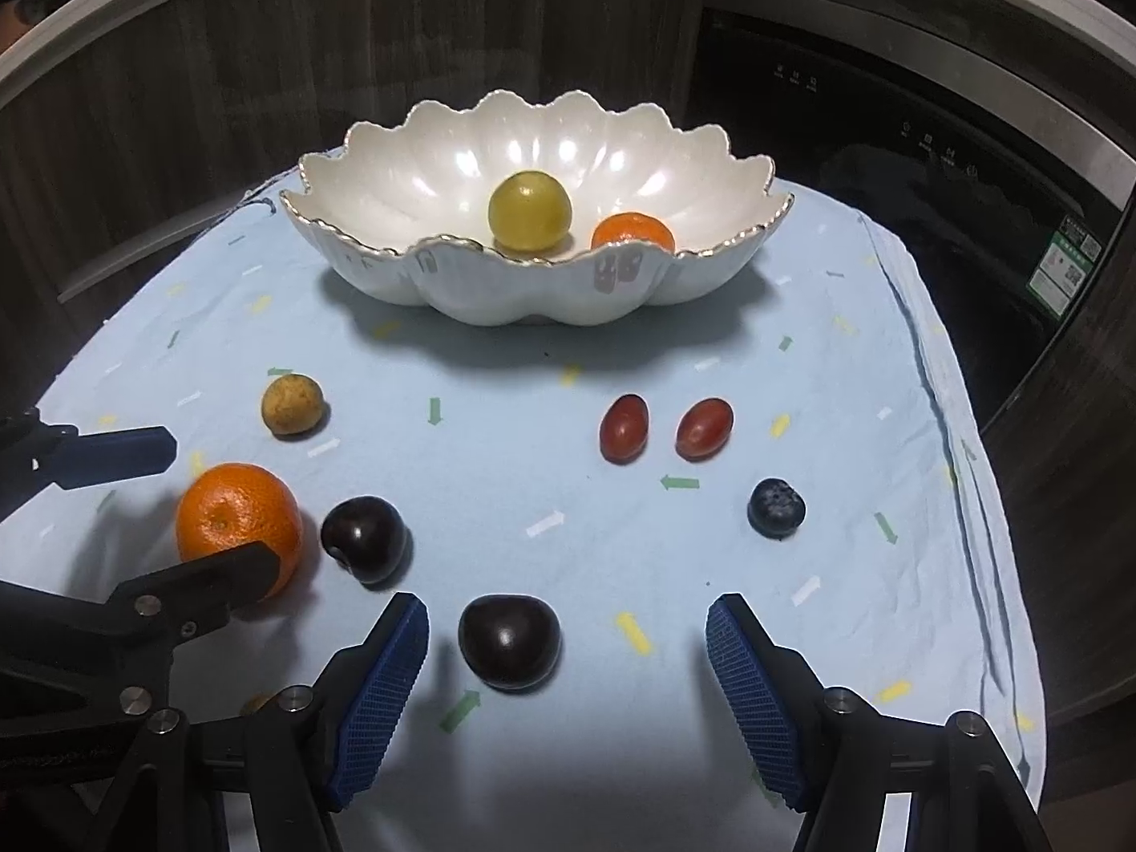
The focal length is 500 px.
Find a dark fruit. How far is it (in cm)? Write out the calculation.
Position in the image: (508, 634)
Endpoints: (458, 643), (560, 643)
Span in pixels = 560 - 458 = 102 px
True span ≈ 2.8 cm
Depth = focal length * true span / span in pixels = 500 * 2.8 / 102 = 13.7 cm
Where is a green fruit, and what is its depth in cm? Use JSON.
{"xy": [530, 211], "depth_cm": 23.9}
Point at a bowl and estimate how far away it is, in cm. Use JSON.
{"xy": [392, 211], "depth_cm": 28.4}
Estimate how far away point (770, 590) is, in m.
0.159
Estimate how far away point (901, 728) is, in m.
0.065
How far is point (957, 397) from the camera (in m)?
0.224
